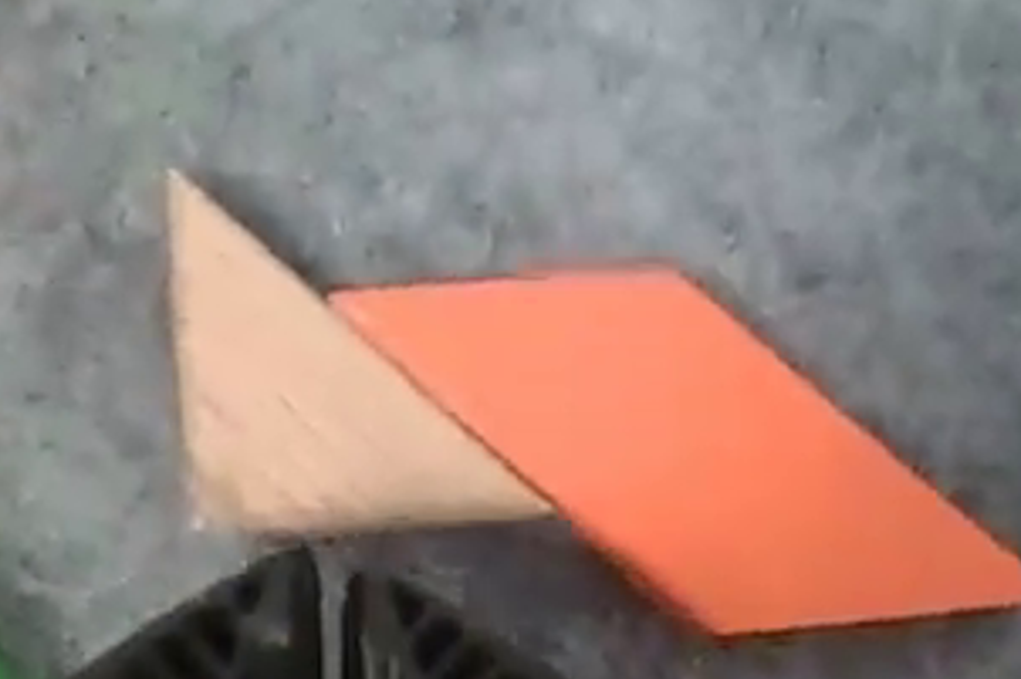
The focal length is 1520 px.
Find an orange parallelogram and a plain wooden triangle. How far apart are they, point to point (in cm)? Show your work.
Orange parallelogram: pixel (681, 447), depth ≈ 14.5 cm
Plain wooden triangle: pixel (272, 413), depth ≈ 13.9 cm
Difference in the image plane ≈ 3.8 cm
Depth difference = 14.5 - 13.9 = 0.6 cm
Total distance = √(difference in the image plane² + depth difference²) = √(3.8² + 0.6²) = 3.8 cm
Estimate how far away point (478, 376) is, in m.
0.143
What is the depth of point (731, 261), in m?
0.158
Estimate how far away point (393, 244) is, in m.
0.152
